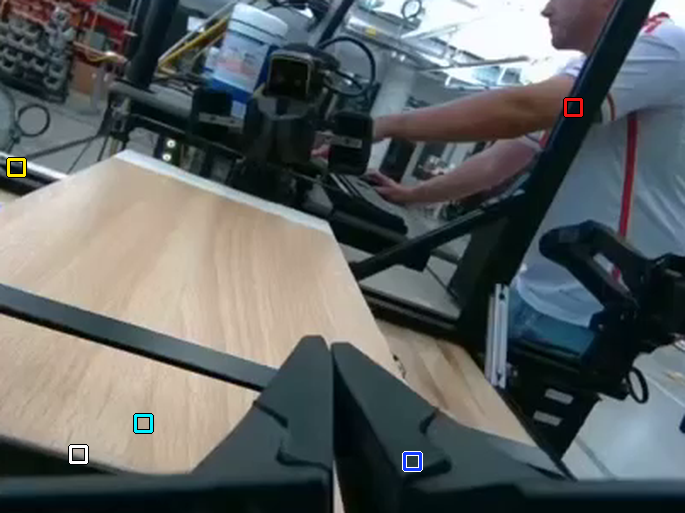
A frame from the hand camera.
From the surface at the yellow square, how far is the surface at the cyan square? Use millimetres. About 742 millimeters.
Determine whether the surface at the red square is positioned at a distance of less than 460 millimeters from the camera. No.
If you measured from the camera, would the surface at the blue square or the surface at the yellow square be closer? The surface at the blue square.
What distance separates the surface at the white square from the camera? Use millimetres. About 128 millimeters.
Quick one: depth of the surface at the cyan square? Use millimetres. About 148 millimeters.
